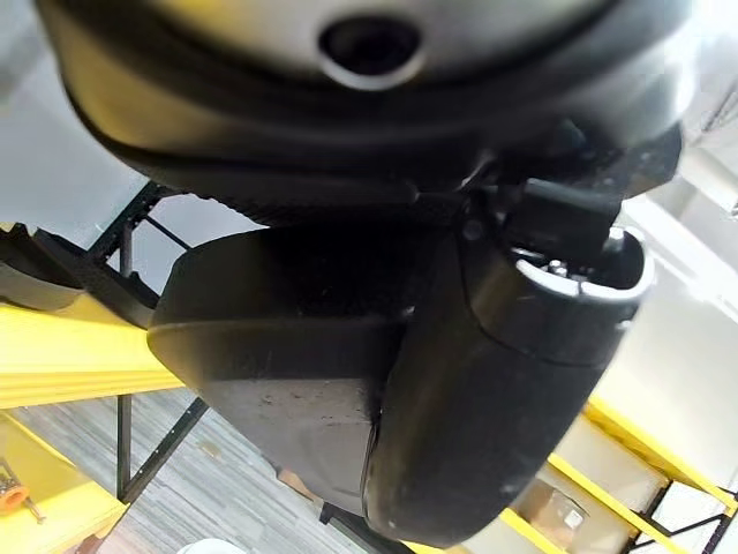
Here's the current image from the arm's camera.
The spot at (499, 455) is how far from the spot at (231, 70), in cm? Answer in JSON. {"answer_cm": 9.8}
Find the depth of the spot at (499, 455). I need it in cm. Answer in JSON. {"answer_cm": 8.9}
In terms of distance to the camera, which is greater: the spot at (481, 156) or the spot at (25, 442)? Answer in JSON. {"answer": "spot at (25, 442)"}
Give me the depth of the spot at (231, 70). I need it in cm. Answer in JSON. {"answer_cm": 5.2}
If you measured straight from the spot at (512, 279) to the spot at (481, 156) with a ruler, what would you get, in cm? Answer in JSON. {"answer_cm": 2.3}
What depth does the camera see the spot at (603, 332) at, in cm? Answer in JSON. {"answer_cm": 6.6}
